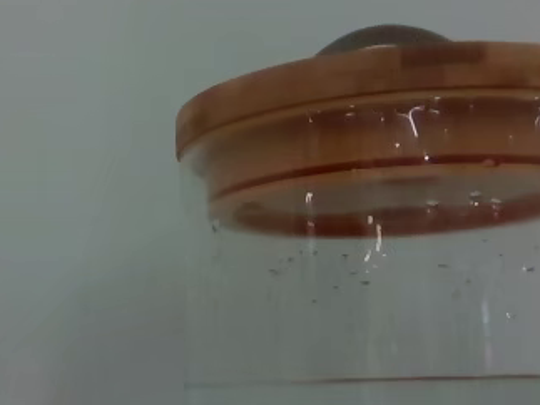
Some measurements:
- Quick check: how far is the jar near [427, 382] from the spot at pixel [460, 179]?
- about 0.061 m
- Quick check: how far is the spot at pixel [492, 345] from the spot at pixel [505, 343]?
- about 0.004 m
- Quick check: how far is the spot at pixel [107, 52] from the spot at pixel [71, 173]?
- about 0.059 m
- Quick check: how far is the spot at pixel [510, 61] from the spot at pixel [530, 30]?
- about 0.245 m
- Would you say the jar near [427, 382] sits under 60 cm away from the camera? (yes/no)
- yes
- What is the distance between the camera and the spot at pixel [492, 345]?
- about 0.314 m
